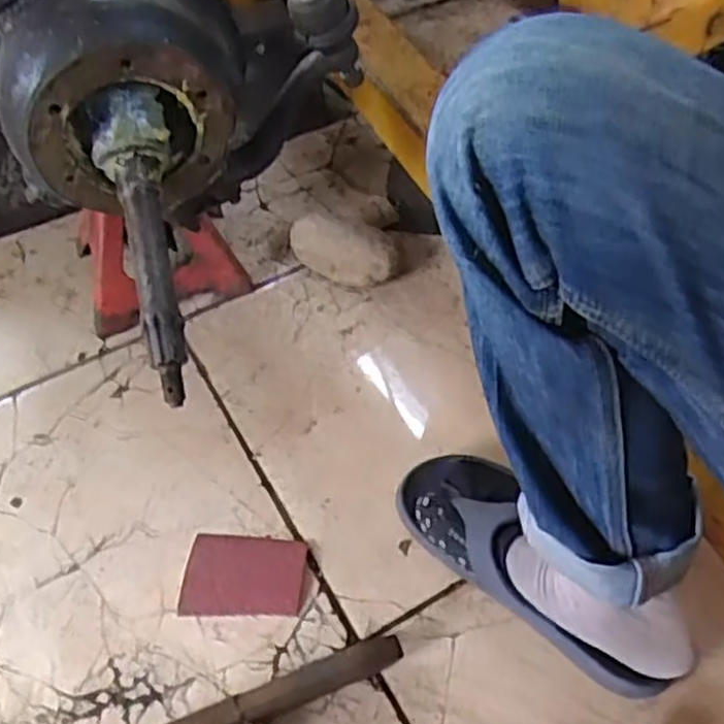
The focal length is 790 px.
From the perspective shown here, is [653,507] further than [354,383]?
No

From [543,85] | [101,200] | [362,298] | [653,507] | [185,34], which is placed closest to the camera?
[543,85]

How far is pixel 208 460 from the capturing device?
74.0 cm

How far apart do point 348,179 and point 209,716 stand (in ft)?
2.058

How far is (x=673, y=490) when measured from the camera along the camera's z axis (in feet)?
1.497

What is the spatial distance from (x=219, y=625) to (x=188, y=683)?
48 mm

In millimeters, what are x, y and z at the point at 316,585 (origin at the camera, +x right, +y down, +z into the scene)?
(-38, 186, 665)

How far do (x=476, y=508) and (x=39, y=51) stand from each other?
457mm

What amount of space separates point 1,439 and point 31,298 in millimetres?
176

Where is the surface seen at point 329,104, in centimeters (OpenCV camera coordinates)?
(-4.2, -33.4, 102.0)

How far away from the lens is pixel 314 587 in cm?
66.4

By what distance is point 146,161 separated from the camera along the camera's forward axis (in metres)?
0.559

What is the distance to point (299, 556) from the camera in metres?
0.680

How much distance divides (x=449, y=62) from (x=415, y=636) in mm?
858

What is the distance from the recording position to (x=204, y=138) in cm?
57.4

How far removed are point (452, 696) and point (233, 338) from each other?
411 millimetres

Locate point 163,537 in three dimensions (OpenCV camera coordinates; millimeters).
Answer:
(-174, 154, 700)

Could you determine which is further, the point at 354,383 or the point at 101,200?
the point at 354,383

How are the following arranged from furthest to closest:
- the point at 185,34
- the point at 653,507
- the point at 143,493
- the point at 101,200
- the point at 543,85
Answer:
the point at 143,493 → the point at 101,200 → the point at 185,34 → the point at 653,507 → the point at 543,85

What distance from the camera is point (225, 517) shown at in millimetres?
706

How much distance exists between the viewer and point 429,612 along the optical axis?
0.651 meters

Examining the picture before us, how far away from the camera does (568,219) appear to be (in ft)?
1.074

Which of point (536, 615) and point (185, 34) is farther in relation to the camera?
point (536, 615)
